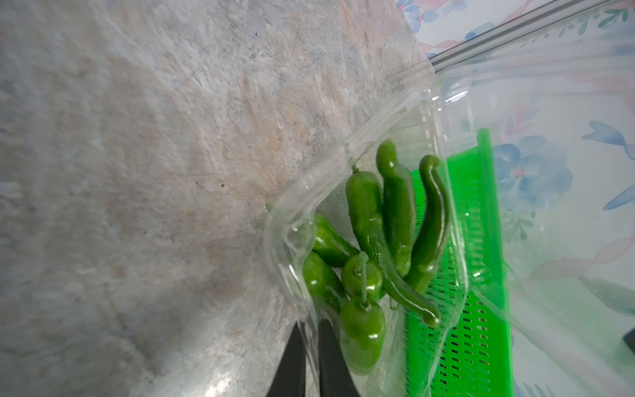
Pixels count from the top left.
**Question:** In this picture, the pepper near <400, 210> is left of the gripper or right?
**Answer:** Easy: right.

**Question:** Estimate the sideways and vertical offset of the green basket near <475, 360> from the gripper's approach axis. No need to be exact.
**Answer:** Move 158 millimeters to the right and 137 millimeters down.

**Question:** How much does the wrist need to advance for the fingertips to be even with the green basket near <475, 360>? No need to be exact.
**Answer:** About 64 millimeters.

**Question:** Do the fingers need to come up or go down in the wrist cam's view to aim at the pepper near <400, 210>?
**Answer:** That's a move up.

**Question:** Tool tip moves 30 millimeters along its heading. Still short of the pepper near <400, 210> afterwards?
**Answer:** Yes.

